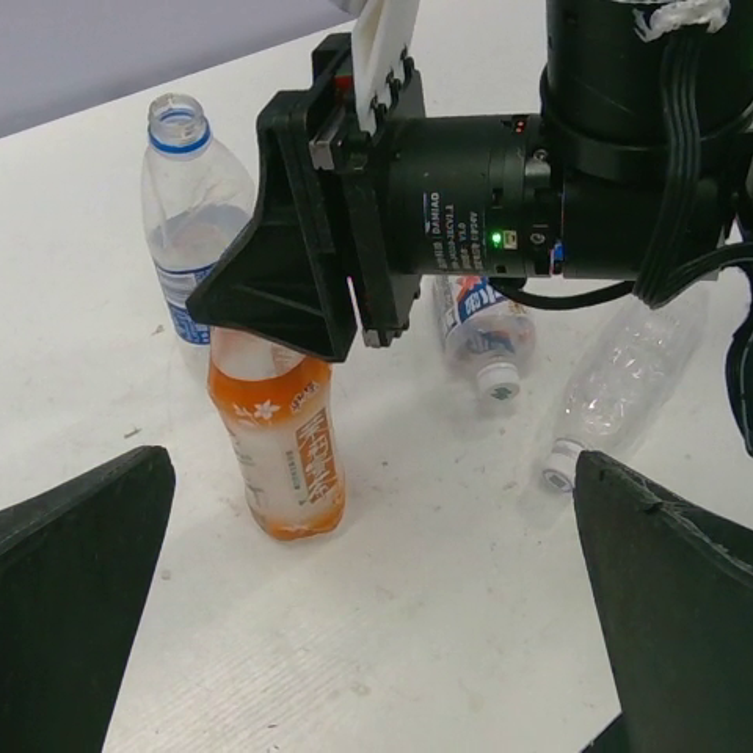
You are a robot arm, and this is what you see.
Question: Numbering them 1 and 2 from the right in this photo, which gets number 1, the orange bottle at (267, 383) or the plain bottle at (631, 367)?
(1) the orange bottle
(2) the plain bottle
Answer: 2

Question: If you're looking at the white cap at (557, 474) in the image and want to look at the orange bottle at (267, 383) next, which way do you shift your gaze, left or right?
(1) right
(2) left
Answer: 2

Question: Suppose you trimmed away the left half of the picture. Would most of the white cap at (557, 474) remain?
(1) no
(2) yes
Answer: 2

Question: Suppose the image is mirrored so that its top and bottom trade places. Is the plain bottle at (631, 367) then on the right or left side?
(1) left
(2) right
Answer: 2

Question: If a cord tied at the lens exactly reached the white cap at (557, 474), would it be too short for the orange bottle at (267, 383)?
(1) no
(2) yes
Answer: 1

